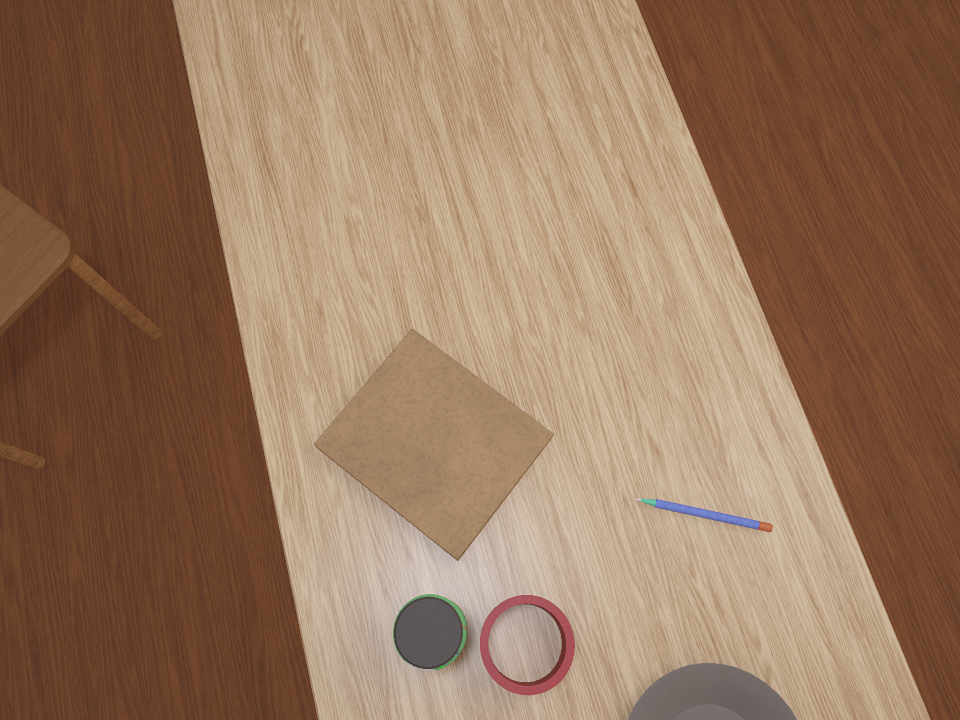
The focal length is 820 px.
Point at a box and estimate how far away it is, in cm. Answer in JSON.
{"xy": [434, 443], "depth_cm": 88.1}
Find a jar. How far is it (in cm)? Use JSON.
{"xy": [430, 632], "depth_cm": 71.6}
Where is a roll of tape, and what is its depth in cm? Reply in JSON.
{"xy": [558, 667], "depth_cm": 80.0}
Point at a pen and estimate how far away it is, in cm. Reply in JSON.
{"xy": [708, 514], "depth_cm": 87.0}
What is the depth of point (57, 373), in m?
1.890
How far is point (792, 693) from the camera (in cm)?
82.6
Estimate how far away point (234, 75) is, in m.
1.048
